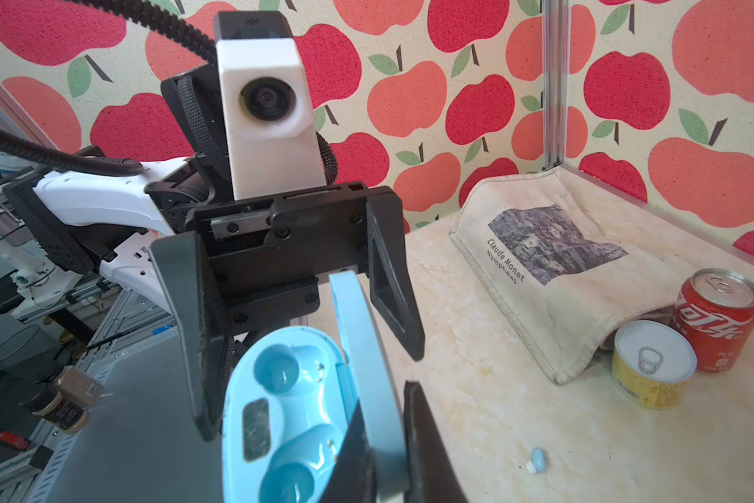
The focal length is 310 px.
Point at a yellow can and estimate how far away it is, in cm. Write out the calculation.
Position in the image: (653, 361)
Endpoints: (632, 400), (668, 326)
Apparent size = √((668 - 632)² + (400 - 326)²) = 82 px
Real size ≈ 9.4 cm
Depth = focal length × real size / apparent size = 310 × 9.4 / 82 = 35.5 cm
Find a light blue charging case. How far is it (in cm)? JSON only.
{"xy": [293, 442], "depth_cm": 8.4}
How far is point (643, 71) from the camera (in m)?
0.575
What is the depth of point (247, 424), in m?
0.086
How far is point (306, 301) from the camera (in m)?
0.165
